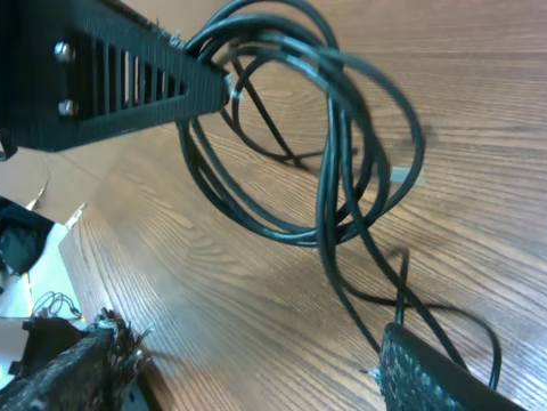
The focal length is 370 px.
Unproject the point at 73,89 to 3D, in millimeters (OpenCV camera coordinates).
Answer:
(-79, -46, 143)

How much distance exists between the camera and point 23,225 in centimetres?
313.5

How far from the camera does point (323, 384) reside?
1.179 feet

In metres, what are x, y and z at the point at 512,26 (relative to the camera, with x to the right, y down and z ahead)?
(0.280, -0.210, 0.439)

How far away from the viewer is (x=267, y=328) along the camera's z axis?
1.406 ft

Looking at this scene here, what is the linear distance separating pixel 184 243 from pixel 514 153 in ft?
1.53

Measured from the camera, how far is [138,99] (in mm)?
151

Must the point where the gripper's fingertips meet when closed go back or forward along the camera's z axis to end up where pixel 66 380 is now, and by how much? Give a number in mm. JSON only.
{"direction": "back", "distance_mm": 34}

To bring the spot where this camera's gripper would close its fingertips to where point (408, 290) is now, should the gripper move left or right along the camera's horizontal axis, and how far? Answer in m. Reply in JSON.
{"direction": "right", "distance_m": 0.127}

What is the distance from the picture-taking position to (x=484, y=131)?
0.39m

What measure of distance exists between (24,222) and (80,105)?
3.68 metres

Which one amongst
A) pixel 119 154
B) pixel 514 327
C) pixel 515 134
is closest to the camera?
pixel 514 327

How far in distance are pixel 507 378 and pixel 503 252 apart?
0.10 metres

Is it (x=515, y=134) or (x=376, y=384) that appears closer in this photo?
(x=376, y=384)

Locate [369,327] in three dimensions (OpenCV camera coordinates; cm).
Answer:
(9.3, 11.7, 36.1)

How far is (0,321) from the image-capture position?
38.9cm

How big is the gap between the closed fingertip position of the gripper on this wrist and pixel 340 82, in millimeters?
94

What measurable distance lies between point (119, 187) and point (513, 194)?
2.594ft

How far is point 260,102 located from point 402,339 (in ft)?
2.07

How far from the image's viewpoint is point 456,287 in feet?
1.09

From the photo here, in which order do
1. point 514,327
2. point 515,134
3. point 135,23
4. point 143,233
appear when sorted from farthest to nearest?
point 143,233
point 515,134
point 514,327
point 135,23

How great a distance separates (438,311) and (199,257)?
1.142ft

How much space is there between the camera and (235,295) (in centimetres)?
48.4

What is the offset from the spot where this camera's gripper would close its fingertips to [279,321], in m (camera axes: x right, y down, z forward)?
(0.010, 0.098, 0.328)

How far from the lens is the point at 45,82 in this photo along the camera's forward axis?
0.450 feet

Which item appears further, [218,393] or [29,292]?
[29,292]
